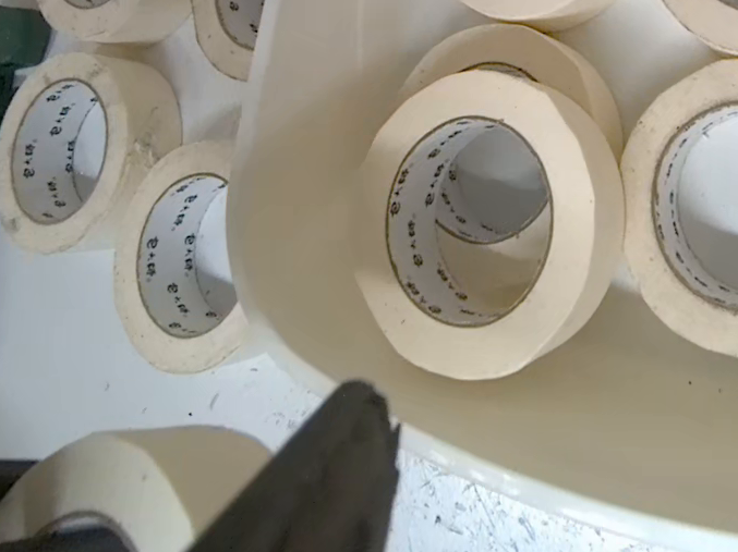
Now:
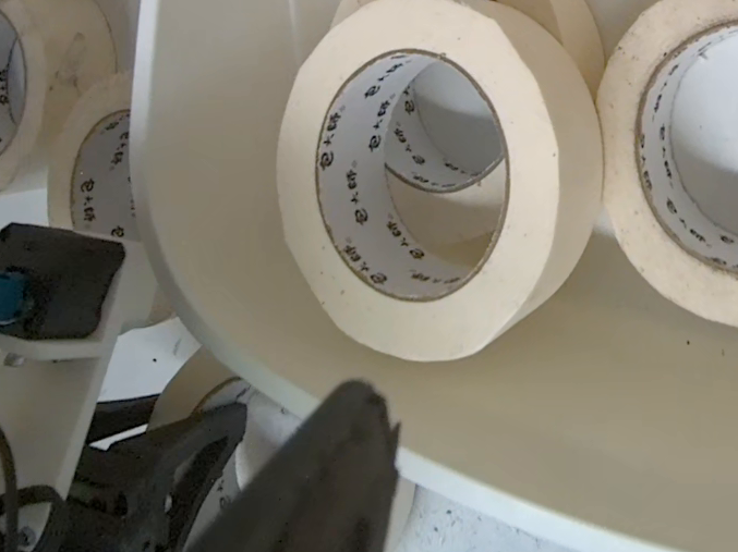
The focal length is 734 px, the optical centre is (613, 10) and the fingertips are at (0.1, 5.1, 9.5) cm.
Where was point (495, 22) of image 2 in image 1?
[545, 95]
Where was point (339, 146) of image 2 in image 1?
[405, 198]
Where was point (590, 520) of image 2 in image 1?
[613, 503]
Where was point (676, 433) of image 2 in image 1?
[682, 444]
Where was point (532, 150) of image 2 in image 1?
[573, 196]
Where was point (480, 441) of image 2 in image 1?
[518, 446]
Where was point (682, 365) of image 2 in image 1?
[684, 398]
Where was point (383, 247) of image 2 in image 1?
[435, 287]
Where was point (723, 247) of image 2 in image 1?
[721, 292]
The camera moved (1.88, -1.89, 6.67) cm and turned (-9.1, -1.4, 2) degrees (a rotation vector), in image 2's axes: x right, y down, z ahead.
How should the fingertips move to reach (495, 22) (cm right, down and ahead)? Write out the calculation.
In image 1: (545, 95)
Lens distortion: small
Corrected for the turn = (545, 95) rotated by (9.1, 1.4, -2) degrees = (564, -20)
Parallax in x = 564 - 495 = 69 px
Pixels from centre = 564 - 613 = -49 px
Depth = (focal length * move right - pixels from centre * move ahead) / parallax = (734 * 1.88 - (-49) * 6.67) / 69 = (1379.92 - (-326.83)) / 69 = 1706.75 / 69 = 24.7 cm
Right of the camera = (x - centre x) * depth / focal length = (495 - 613) * 24.7 / 734 = -4.0 cm
Down from the camera = (y - centre y) * depth / focal length = (22 - 10) * 24.7 / 734 = 0.4 cm
Offset = (right, down, depth) - fingertips = (-4.0, 0.4, 24.7) - (0.1, 5.1, 9.5) = (-4.1, -4.7, 15.2) cm
If I closed now, would that point be between the fingertips? no
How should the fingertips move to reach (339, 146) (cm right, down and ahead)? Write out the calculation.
In image 1: (405, 198)
Lens distortion: small
Corrected for the turn = (405, 198) rotated by (9.1, 1.4, -2) degrees = (434, 83)
Parallax in x = 434 - 339 = 95 px
Pixels from centre = 434 - 613 = -179 px
Depth = (focal length * move right - pixels from centre * move ahead) / parallax = (734 * 1.88 - (-179) * 6.67) / 95 = (1379.92 - (-1193.93)) / 95 = 2573.85 / 95 = 27.1 cm
Right of the camera: about -10.2 cm
Down from the camera: about 4.7 cm
Offset = (right, down, depth) - fingertips = (-10.2, 4.7, 27.1) - (0.1, 5.1, 9.5) = (-10.3, -0.4, 17.6) cm
If I closed now, would that point be between the fingertips? no
